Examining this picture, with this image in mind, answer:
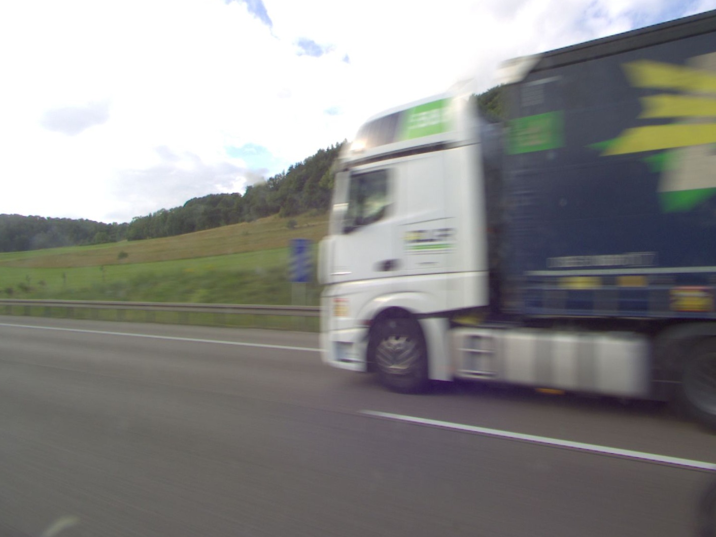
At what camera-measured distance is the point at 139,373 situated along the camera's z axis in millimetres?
8340

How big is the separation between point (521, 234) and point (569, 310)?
99cm

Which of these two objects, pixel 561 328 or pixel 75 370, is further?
pixel 75 370

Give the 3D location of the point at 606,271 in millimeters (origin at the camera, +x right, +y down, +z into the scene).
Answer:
(2634, 28, 5174)

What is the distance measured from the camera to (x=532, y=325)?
592cm

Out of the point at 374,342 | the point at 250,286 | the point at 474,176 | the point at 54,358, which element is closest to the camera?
the point at 474,176

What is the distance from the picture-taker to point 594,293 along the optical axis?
5253 millimetres

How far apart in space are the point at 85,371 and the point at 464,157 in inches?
280

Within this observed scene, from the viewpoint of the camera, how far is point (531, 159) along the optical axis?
6.90 meters

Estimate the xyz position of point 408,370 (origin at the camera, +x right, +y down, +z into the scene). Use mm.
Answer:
(676, 1298, 6546)

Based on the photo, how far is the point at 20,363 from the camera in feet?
31.8

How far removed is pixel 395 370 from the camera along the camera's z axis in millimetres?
6653

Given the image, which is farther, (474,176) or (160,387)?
(160,387)

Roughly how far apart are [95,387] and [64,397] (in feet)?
1.83

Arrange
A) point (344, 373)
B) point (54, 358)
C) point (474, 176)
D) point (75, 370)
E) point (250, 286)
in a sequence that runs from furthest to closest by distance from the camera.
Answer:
point (250, 286), point (54, 358), point (75, 370), point (344, 373), point (474, 176)

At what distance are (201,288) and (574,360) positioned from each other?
22.8 metres

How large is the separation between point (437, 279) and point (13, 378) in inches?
270

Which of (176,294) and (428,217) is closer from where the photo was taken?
(428,217)

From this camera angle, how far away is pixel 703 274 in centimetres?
467

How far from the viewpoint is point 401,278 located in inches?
262

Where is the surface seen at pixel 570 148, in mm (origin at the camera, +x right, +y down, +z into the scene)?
(2368, -1285, 5487)

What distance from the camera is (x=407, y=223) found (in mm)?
6636

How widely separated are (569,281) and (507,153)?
1.61 meters
